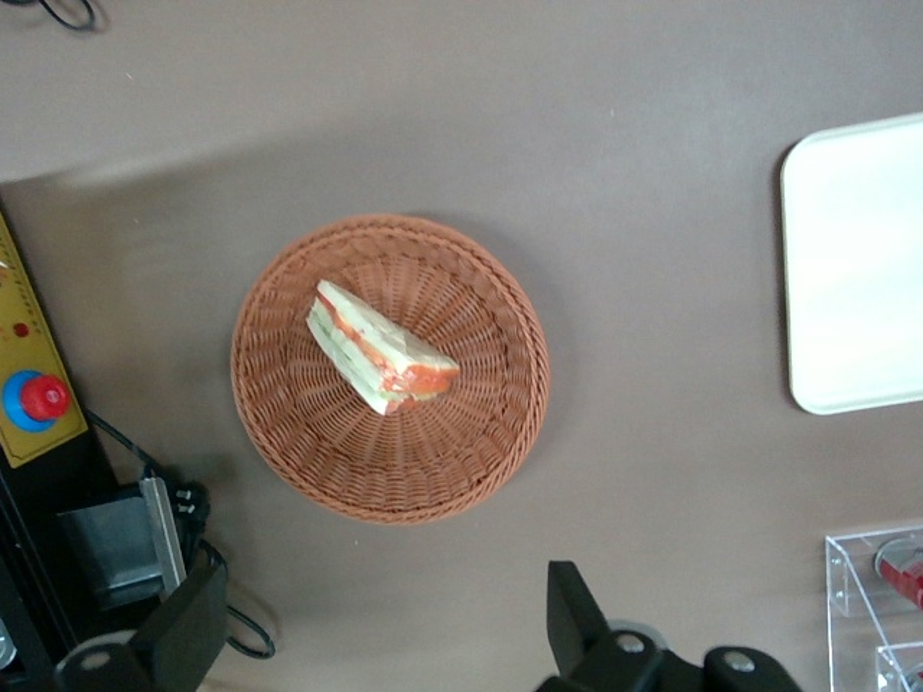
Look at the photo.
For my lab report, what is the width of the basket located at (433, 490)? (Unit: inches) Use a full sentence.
Measured across, the basket located at (433, 490) comes to 11.4 inches.
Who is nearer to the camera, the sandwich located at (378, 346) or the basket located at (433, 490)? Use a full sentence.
Of the sandwich located at (378, 346) and the basket located at (433, 490), the shallower in depth is the sandwich.
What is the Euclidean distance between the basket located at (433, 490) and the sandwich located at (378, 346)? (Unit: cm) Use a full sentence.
The estimated distance from the sandwich located at (378, 346) to the basket located at (433, 490) is 17.4 centimetres.
